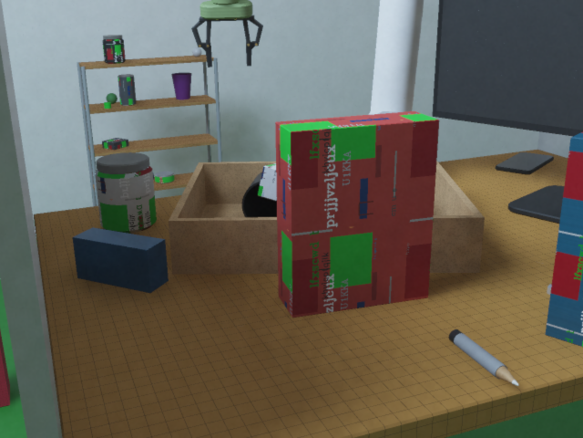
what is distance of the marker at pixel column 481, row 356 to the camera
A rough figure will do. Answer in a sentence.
The marker at pixel column 481, row 356 has a depth from the camera of 0.65 metres.
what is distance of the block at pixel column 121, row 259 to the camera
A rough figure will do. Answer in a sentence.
The block at pixel column 121, row 259 has a depth from the camera of 0.82 metres.
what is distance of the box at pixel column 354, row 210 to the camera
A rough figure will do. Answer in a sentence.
The box at pixel column 354, row 210 has a depth from the camera of 0.74 metres.
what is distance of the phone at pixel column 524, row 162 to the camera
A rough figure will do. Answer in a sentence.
The phone at pixel column 524, row 162 has a depth from the camera of 1.36 metres.
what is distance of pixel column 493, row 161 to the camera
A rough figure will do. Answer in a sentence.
Pixel column 493, row 161 has a depth from the camera of 1.41 metres.
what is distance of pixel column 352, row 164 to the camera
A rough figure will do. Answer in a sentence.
Pixel column 352, row 164 has a depth from the camera of 0.72 metres.
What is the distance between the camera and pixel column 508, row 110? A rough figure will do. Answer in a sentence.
In camera coordinates, pixel column 508, row 110 has a depth of 1.14 metres.
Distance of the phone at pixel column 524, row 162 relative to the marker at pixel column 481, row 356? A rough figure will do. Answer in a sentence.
The phone at pixel column 524, row 162 lies at a distance from the marker at pixel column 481, row 356 of about 0.80 metres.
